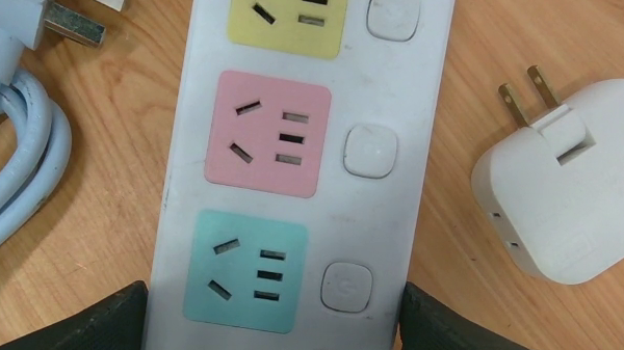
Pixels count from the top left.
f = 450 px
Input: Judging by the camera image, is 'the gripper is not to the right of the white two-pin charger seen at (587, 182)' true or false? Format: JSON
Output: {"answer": "true"}
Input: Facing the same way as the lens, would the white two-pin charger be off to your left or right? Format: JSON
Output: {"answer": "right"}
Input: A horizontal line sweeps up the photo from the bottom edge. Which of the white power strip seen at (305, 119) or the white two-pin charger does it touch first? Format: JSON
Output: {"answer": "the white two-pin charger"}
